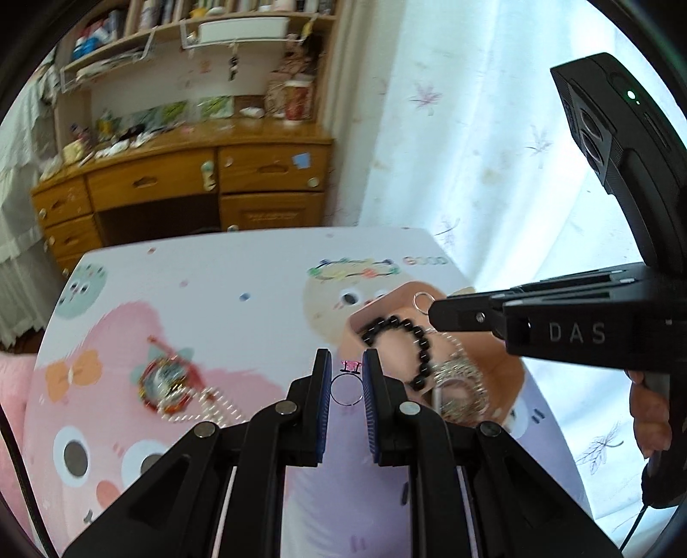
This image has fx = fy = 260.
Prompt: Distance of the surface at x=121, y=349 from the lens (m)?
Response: Around 0.22m.

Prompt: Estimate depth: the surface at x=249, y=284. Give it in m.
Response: Around 0.32m.

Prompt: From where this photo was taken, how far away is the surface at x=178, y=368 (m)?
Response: Around 0.22m.

